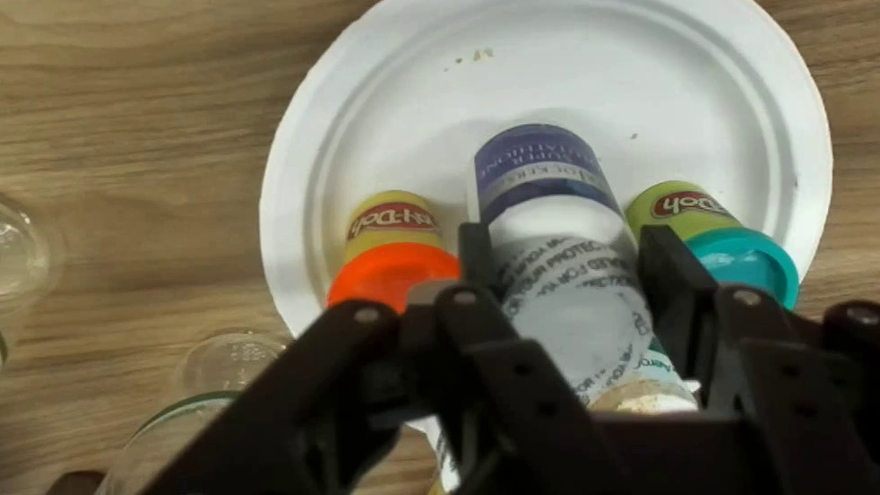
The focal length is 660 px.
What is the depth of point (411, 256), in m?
0.21
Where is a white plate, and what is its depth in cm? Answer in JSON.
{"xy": [642, 54], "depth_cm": 24.1}
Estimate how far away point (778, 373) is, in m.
0.10
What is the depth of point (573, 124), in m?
0.26
